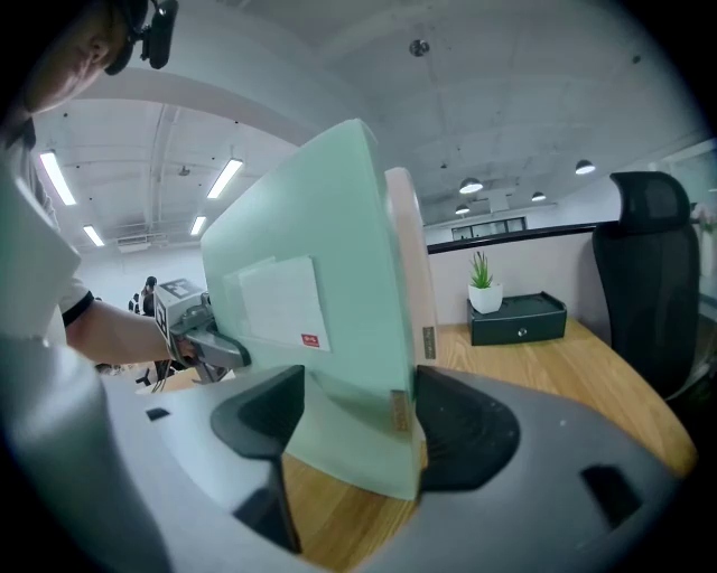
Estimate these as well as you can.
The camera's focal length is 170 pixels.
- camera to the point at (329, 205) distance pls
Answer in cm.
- approx. 8.2 cm
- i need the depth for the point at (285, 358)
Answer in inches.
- approx. 4.4 in
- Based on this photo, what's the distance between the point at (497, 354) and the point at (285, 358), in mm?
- approx. 423 mm
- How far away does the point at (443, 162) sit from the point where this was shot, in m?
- approx. 3.497 m
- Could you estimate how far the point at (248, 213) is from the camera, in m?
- approx. 0.105 m
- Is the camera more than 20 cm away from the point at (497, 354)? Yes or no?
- yes
